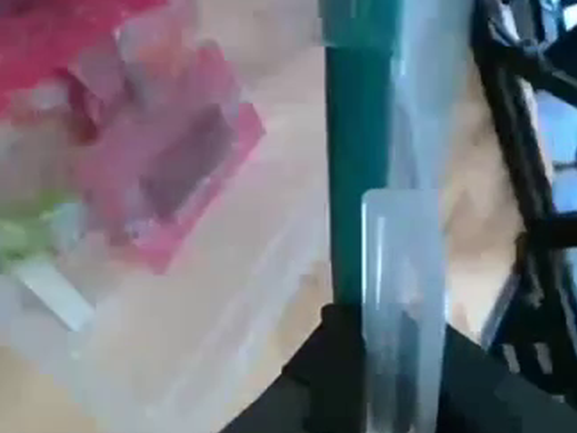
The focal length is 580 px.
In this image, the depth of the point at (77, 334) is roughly 26.8cm.
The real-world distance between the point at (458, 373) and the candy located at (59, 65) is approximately 26.6cm.
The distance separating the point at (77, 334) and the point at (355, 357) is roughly 21.9cm.
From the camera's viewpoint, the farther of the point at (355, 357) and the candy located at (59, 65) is the candy located at (59, 65).
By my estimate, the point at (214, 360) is 33.9cm from the camera.
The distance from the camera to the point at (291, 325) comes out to 40.5cm.
